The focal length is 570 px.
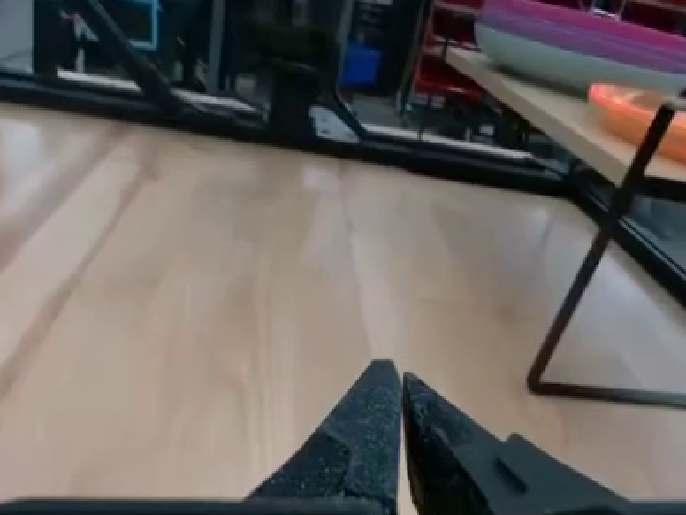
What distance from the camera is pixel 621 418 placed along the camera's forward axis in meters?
0.341

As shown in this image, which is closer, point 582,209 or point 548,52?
point 548,52

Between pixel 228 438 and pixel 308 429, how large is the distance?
4.0 centimetres

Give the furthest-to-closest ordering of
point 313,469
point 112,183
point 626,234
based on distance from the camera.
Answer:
point 626,234, point 112,183, point 313,469

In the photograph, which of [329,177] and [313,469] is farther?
[329,177]

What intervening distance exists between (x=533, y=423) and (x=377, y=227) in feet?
0.816

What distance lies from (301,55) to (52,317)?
0.431 m

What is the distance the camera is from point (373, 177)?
0.644m

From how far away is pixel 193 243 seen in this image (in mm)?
427

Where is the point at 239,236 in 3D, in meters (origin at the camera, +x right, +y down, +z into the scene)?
(-0.082, -0.016, 0.452)

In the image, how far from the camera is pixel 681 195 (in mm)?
282

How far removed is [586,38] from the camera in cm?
43.8

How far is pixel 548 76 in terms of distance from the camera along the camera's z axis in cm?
46.8

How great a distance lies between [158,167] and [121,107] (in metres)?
0.144

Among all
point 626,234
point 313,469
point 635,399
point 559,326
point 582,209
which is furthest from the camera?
point 582,209

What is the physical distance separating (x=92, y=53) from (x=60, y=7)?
5.9 cm

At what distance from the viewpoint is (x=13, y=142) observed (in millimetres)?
532

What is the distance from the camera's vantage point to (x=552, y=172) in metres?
0.726

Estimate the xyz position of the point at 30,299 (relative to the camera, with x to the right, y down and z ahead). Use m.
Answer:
(-0.182, 0.025, 0.328)

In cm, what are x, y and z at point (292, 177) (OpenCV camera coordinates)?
(-5.2, -8.1, 59.3)

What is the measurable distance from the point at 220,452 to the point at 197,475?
0.67 inches

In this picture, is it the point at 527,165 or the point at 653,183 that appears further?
the point at 527,165

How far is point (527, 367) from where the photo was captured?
0.369 meters
